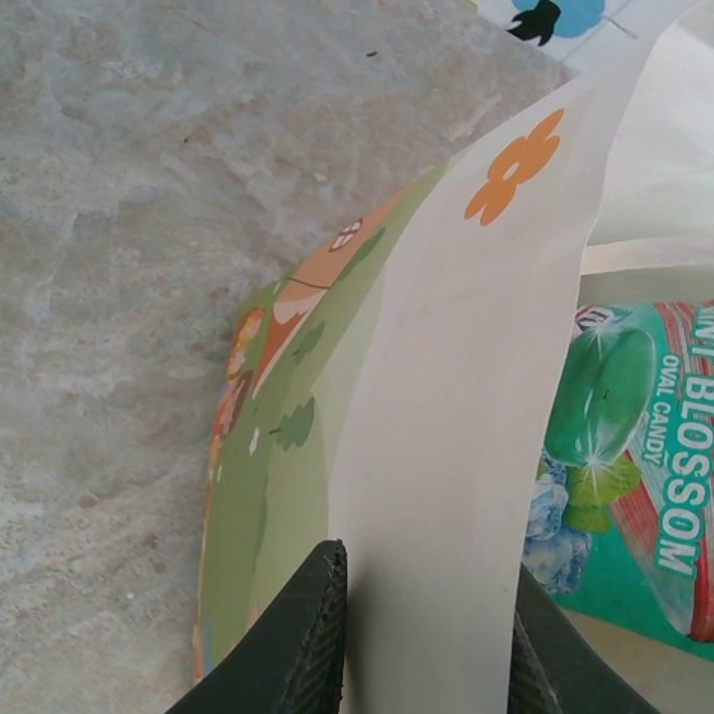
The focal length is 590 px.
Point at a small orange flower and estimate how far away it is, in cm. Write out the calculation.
Pixel: (530, 151)
Edge pixels: (468, 218), (564, 114)
Size in pixels = √((564 − 468)² + (218 − 114)²) = 142 px
Actual size ≈ 2.5 cm
Depth = focal length × actual size ÷ size in pixels = 590 × 2.5 ÷ 142 = 10.4 cm
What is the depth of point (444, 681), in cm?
7.5
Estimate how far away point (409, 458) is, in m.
0.094
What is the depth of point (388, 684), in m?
0.083
